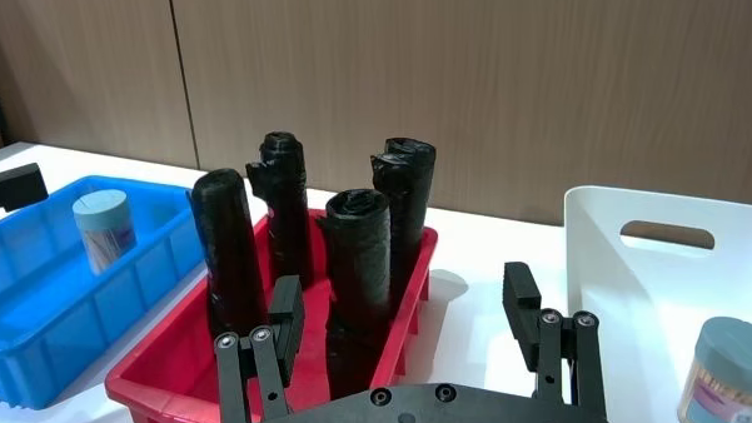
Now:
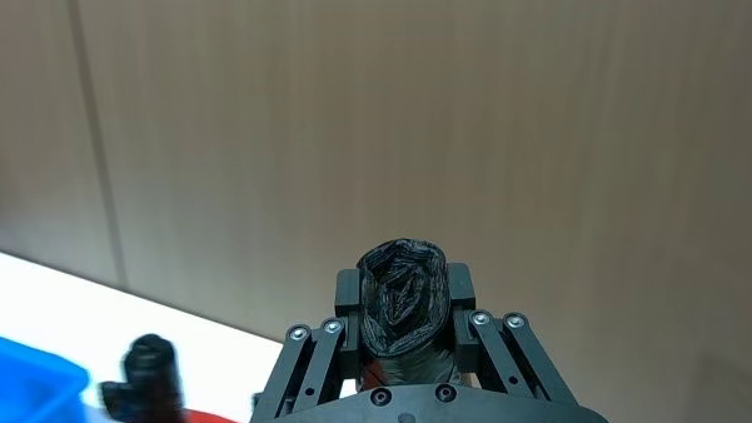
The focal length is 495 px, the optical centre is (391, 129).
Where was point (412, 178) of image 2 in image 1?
[462, 24]
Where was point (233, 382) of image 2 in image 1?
hidden
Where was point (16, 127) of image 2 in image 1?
[96, 30]
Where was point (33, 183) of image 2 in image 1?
[112, 82]
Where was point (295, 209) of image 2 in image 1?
[361, 68]
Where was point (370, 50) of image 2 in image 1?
out of view
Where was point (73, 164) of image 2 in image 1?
[152, 58]
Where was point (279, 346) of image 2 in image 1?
hidden
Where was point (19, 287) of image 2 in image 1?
[107, 173]
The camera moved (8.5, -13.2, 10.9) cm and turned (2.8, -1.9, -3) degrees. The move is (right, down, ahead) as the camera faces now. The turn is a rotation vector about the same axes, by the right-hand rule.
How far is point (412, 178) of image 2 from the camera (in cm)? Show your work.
Match in image 1: (462, 24)
Lens distortion: small
Without the rotation = (462, 24) rotated by (-2.8, 1.9, 3) degrees = (483, 53)
Shift in y = 53 - 178 = -125 px
Pixels from centre = 53 - 129 = -76 px
Depth = (focal length × move down - pixels from centre × move ahead) / shift = (495 × (-13.2) - (-76) × 10.9) / (-125) = (-6534 - (-828.4)) / (-125) = -5705.6 / (-125) = 45.6 cm
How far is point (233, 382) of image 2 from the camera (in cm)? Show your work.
Match in image 1: hidden, so can't triangulate
Depth by eye ≈ 52.8 cm
